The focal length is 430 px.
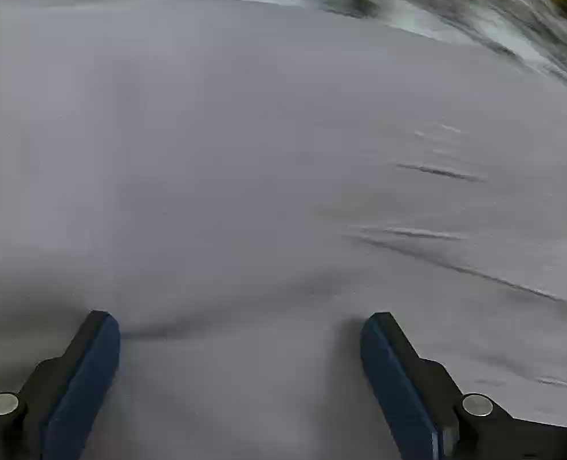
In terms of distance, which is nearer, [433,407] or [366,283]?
[433,407]

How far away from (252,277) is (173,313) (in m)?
0.028

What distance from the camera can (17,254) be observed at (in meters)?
0.114

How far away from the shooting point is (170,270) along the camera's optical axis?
0.420 feet

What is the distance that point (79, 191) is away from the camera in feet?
0.425

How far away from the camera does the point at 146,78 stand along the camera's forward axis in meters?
0.158

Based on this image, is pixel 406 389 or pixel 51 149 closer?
pixel 406 389

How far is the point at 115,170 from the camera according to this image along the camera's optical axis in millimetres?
137

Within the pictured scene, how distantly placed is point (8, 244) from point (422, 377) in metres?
0.122

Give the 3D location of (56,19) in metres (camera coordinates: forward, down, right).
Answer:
(0.162, -0.099, -0.105)

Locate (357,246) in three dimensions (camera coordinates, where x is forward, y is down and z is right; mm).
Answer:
(150, 6, 26)

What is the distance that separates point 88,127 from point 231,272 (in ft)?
0.247

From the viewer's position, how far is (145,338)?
11.8cm

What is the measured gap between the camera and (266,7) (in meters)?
0.203

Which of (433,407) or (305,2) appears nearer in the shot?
(433,407)

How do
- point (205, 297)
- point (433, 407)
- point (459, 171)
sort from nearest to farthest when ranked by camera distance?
1. point (433, 407)
2. point (205, 297)
3. point (459, 171)

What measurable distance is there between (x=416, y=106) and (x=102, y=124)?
0.137 metres

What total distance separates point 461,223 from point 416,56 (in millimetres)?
96

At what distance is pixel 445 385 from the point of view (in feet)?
0.255

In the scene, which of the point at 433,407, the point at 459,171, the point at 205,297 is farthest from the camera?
the point at 459,171

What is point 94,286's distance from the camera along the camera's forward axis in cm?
11.9

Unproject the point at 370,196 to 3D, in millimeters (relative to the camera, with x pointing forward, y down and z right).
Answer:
(162, -13, 34)

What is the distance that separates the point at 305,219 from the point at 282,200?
0.011m
